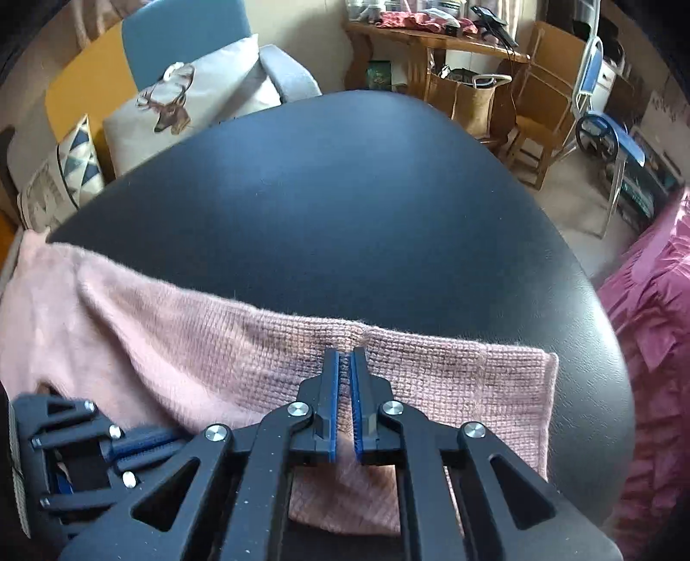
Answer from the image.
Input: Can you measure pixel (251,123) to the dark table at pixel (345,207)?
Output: 192 mm
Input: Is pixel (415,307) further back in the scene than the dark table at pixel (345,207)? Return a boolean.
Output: false
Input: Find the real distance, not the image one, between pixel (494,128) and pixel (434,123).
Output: 901 mm
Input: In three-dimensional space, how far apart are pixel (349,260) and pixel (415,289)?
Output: 43 mm
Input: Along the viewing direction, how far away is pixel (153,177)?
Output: 235 mm
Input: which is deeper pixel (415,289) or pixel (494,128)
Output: pixel (494,128)
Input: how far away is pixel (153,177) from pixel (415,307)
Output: 312 mm
